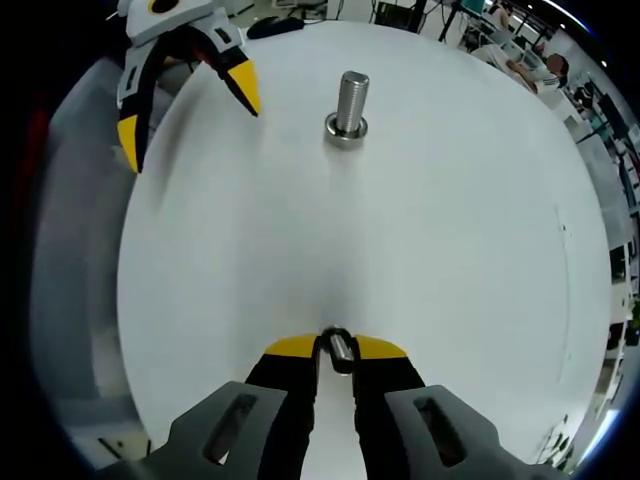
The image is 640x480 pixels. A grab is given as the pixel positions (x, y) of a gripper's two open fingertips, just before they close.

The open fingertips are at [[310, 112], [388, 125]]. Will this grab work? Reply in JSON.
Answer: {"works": true}

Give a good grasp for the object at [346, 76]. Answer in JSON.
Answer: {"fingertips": [[323, 107], [377, 113]]}

